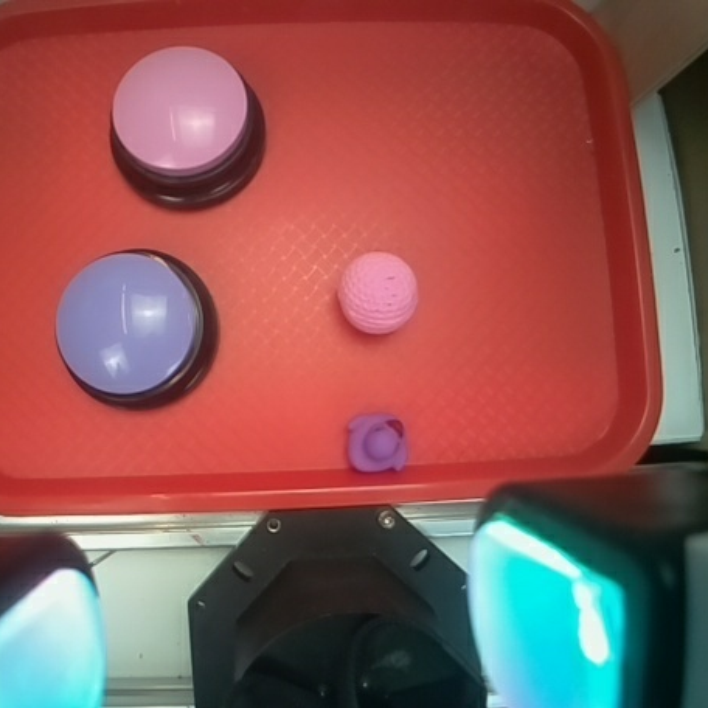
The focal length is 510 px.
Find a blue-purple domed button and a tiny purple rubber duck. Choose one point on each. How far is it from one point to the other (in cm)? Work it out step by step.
Blue-purple domed button: at (132, 326), depth ~ 25.9 cm
Tiny purple rubber duck: at (376, 441), depth ~ 27.3 cm
Gap in the image plane ~ 13.9 cm
Depth gap = 27.3 - 25.9 = 1.4 cm
Total distance = sqrt(gap in the image plane**2 + depth gap**2) = sqrt(13.9**2 + 1.4**2) = 14.0 cm
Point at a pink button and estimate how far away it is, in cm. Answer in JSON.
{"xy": [183, 121], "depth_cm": 26.8}
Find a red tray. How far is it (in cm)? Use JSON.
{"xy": [288, 474], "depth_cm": 28.3}
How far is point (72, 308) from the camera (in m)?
0.260
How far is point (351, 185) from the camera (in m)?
0.295
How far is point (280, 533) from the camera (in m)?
0.270
